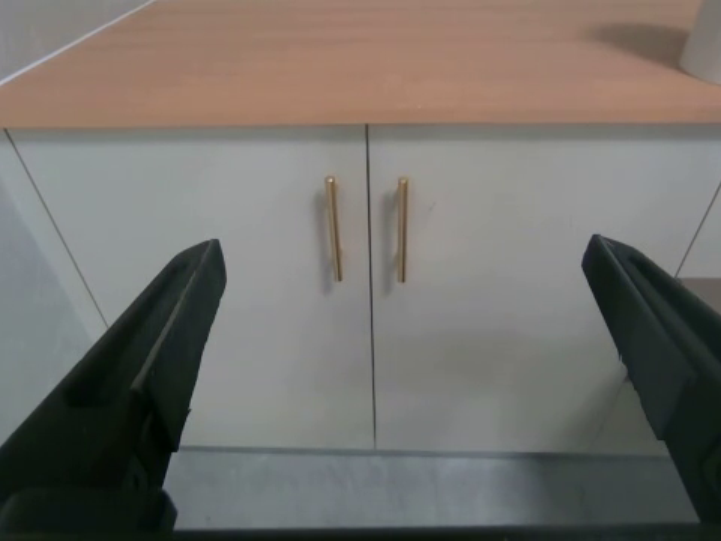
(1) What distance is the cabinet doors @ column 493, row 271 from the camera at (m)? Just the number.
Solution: 0.633
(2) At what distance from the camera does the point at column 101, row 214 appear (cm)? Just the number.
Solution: 60.4
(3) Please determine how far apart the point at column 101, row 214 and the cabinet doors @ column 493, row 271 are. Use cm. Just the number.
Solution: 49.3
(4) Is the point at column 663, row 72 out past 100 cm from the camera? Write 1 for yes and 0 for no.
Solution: 0
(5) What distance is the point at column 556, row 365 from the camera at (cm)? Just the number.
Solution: 75.2
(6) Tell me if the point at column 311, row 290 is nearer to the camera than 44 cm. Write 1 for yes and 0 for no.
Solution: 0
